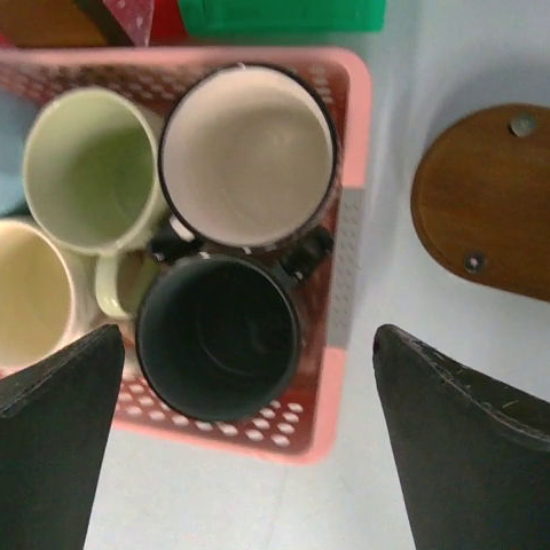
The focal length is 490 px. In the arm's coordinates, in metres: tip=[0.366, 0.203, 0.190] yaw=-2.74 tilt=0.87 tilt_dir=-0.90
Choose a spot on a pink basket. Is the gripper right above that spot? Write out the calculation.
Pink basket: pixel (289, 434)
Going straight down, the gripper lands at: (321, 292)
Offset right in the picture: about -0.012 m
Offset up in the picture: about -0.075 m
Picture right, in the arm's axes = (cos(yaw), sin(yaw)) = (cos(-2.74), sin(-2.74)) = (-0.920, -0.391)
Picture up, in the arm's axes = (-sin(yaw), cos(yaw)) = (0.391, -0.920)
Move = offset right * picture right + offset up * picture up = -0.012 * (-0.920, -0.391) + (-0.075) * (0.391, -0.920) = (-0.018, 0.074) m
New position = tip + move = (0.366, 0.203) + (-0.018, 0.074) = (0.348, 0.277) m
Length of the move = sqrt((-0.018)^2 + 0.074^2) = 0.076 m
Lined up (within 0.02 m)? 0.076 >= 0.02, so no
